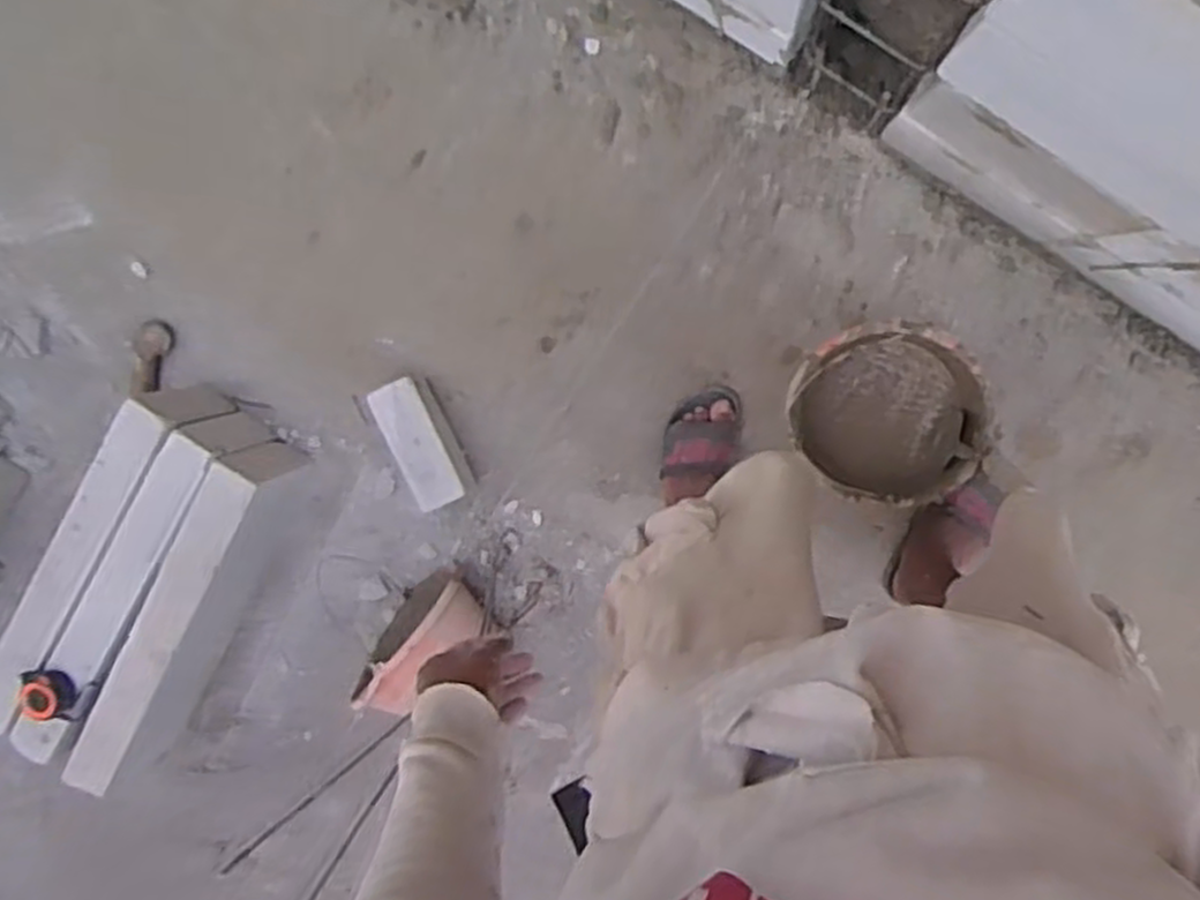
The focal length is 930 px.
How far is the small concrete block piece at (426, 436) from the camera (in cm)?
142.9
